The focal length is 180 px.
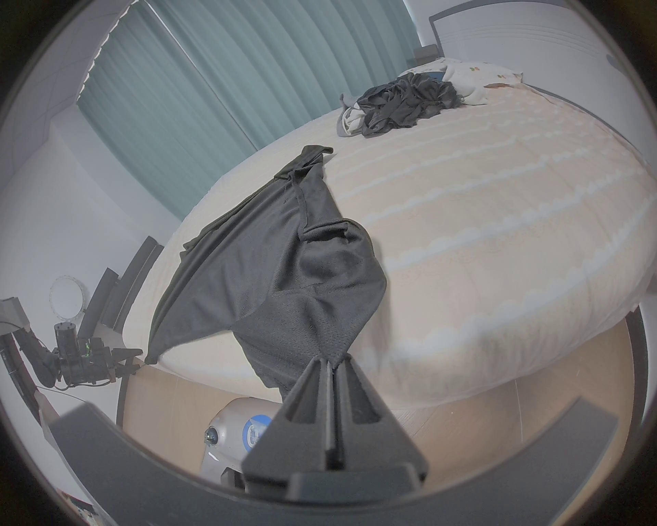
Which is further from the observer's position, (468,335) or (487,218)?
(487,218)

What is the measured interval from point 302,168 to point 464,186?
0.307 metres

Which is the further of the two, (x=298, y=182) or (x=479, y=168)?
(x=298, y=182)

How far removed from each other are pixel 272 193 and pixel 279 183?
48 mm

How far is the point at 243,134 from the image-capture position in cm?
132.8

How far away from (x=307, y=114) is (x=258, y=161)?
0.860 meters

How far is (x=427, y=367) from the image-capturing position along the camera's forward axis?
0.355ft

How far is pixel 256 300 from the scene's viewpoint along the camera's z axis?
19.8 cm

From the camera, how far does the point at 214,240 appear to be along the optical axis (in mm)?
374

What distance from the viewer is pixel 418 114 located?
1.091 feet

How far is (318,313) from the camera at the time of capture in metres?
0.130

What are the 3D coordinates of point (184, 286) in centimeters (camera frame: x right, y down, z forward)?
(-32.5, 5.3, 33.3)

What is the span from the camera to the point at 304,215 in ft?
0.838

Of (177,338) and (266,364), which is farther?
(177,338)

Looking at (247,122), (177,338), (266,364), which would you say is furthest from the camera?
(247,122)

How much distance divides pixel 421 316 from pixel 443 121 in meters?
0.446

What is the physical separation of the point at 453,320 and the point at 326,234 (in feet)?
0.503

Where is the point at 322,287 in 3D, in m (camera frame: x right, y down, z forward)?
(-0.005, 0.022, 0.157)

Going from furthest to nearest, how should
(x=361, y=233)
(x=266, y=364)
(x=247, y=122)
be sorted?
(x=247, y=122) > (x=361, y=233) > (x=266, y=364)

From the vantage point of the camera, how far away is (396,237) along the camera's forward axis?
177 millimetres

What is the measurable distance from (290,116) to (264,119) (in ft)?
0.762

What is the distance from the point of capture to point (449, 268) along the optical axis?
0.438 ft

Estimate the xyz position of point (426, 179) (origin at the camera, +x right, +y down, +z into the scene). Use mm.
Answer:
(133, -112, 207)
